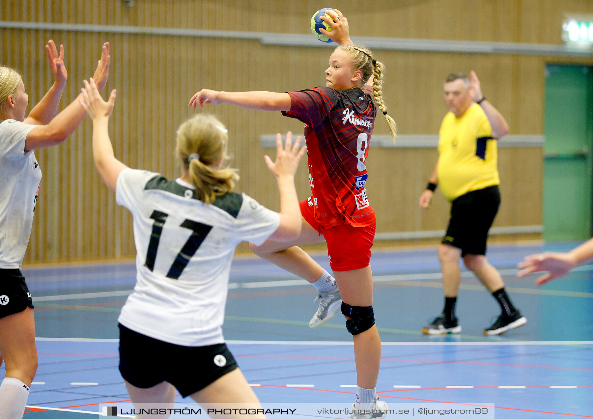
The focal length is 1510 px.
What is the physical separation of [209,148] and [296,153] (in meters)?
0.62

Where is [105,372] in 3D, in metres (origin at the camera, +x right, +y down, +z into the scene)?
(-1.29, 1.10, 10.20)

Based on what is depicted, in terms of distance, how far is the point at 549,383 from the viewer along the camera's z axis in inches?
374

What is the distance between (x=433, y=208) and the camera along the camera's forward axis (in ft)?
98.6

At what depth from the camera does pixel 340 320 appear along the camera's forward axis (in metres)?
15.0

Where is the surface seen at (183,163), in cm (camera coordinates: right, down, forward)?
(-40, -17, 540)

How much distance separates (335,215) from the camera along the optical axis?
7668mm

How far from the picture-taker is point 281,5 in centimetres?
2694

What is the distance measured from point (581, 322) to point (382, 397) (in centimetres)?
575

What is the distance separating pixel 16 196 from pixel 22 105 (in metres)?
0.52

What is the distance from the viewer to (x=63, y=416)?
26.2 ft

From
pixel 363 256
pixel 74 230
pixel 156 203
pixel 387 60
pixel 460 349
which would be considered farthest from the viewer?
pixel 387 60

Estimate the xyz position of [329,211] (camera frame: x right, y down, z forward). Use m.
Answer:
(0.17, 0.01, 7.70)

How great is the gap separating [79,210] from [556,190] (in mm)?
13059

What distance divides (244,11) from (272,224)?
21.0m

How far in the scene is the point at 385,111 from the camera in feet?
26.7

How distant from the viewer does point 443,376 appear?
389 inches

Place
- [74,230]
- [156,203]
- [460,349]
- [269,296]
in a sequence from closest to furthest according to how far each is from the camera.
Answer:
1. [156,203]
2. [460,349]
3. [269,296]
4. [74,230]

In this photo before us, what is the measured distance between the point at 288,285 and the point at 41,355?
8.78 m

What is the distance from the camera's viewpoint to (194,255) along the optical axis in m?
5.26

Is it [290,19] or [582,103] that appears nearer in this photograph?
[290,19]

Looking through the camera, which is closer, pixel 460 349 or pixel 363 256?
pixel 363 256

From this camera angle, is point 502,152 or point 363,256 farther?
point 502,152
